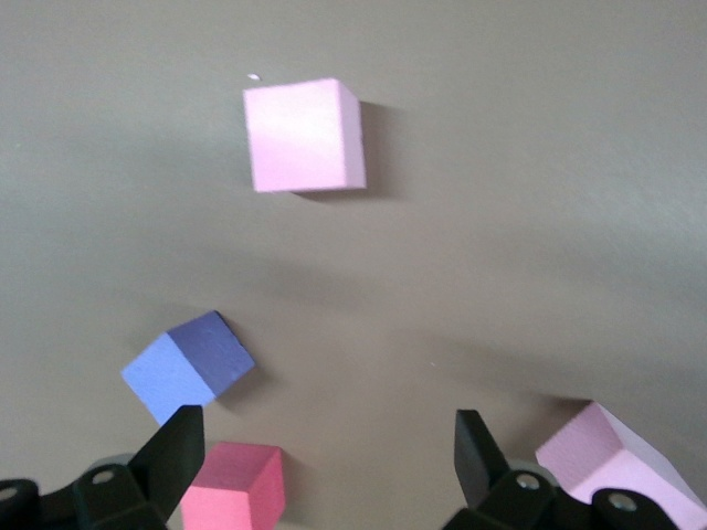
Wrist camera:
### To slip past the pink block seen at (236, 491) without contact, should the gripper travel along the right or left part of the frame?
right

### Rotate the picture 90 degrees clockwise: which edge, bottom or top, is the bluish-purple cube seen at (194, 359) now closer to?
top

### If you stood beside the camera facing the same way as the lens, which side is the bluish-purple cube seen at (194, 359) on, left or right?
left

